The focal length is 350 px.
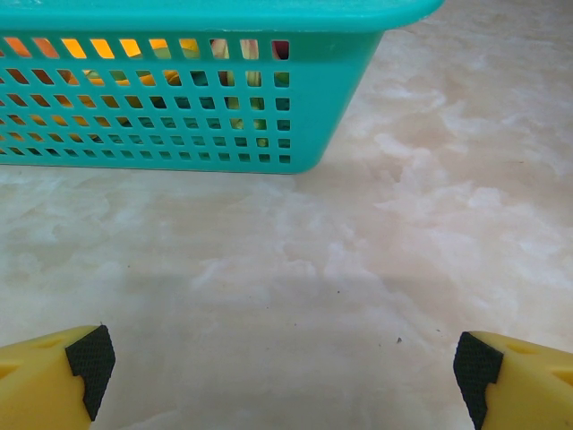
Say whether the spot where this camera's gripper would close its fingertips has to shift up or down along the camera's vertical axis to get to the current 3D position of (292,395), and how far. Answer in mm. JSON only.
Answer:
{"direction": "down", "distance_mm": 34}

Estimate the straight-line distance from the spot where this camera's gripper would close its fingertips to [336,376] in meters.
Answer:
0.058

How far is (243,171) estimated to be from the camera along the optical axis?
0.203 metres

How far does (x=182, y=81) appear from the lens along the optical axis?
0.445ft

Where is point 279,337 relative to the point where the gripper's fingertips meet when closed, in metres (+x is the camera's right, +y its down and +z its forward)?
(-0.001, 0.016, 0.055)

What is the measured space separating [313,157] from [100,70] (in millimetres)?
105

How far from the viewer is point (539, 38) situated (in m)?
0.292

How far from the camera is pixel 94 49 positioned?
120 mm

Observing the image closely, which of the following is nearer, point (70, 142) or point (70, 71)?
point (70, 71)

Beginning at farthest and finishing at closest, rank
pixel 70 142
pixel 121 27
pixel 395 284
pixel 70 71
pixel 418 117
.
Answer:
pixel 418 117, pixel 70 142, pixel 395 284, pixel 70 71, pixel 121 27

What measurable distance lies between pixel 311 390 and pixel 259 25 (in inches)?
5.08

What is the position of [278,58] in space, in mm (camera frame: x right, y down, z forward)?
(-1, -56, 124)

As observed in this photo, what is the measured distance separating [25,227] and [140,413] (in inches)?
4.80

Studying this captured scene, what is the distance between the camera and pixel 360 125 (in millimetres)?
230

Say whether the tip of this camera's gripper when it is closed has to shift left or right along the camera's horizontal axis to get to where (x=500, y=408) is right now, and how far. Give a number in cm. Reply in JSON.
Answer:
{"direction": "right", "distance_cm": 4.8}

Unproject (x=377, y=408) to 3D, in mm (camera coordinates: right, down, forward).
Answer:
(37, 72, 132)

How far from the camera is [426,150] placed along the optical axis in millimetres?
215

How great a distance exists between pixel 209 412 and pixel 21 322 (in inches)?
3.76

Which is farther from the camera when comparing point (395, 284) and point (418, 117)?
point (418, 117)

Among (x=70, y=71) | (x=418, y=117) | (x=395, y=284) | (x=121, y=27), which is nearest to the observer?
(x=121, y=27)

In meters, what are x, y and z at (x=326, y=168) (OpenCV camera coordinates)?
(0.027, -0.029, 0.207)

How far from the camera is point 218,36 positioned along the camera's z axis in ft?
0.364

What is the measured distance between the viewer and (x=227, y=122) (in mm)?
160

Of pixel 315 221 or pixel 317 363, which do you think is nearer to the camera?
pixel 317 363

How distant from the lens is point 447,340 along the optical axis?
146 mm

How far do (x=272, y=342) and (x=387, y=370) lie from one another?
47mm

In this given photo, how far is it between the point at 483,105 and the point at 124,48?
228 millimetres
